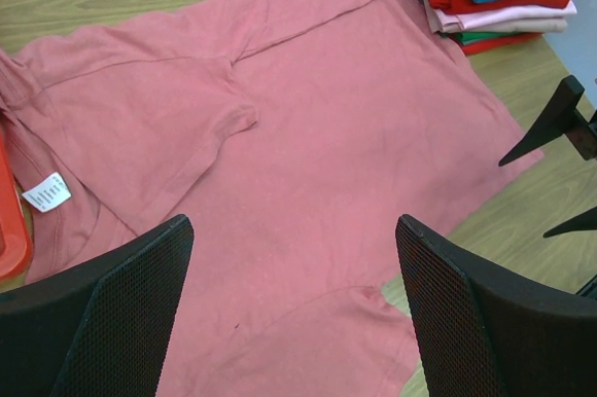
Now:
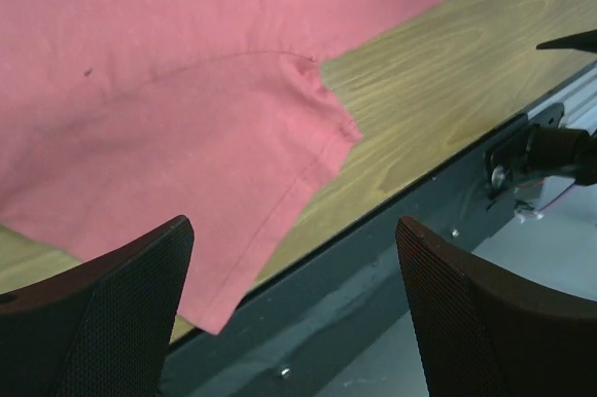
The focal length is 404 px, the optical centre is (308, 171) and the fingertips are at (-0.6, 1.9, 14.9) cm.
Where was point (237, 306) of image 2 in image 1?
out of view
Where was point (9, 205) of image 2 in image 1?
out of view
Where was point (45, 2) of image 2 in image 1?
[215, 291]
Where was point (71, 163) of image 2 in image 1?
[230, 386]
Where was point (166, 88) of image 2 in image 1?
[280, 327]
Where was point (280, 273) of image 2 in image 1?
out of view
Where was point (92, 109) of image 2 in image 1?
[240, 348]
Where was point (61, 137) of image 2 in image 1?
[224, 369]
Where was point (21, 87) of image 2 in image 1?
[204, 342]
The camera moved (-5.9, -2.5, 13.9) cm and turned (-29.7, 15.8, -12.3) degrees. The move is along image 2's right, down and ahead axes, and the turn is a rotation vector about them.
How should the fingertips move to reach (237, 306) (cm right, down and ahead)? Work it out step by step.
In image 1: out of view, so can't triangulate
Depth ≈ 30.2 cm
Right of the camera = (x − centre x) × depth ÷ focal length = (237 − 308) × 30.2 ÷ 404 = -5.3 cm
Down from the camera = (y − centre y) × depth ÷ focal length = (306 − 171) × 30.2 ÷ 404 = 10.1 cm
Offset = (right, down, depth) − fingertips = (-5.3, 10.1, 30.2) − (-0.6, 1.9, 14.9) = (-4.7, 8.2, 15.3) cm
Would closing now pinch that exact spot? no
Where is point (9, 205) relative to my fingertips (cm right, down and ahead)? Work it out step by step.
In image 1: out of view, so can't triangulate
Depth ≈ 20.0 cm
Right of the camera ≈ -15.0 cm
Down from the camera ≈ 1.7 cm
Offset = (right, down, depth) − fingertips = (-15.0, 1.7, 20.0) − (-0.6, 1.9, 14.9) = (-14.4, -0.2, 5.1) cm
Would closing now pinch that exact spot? no
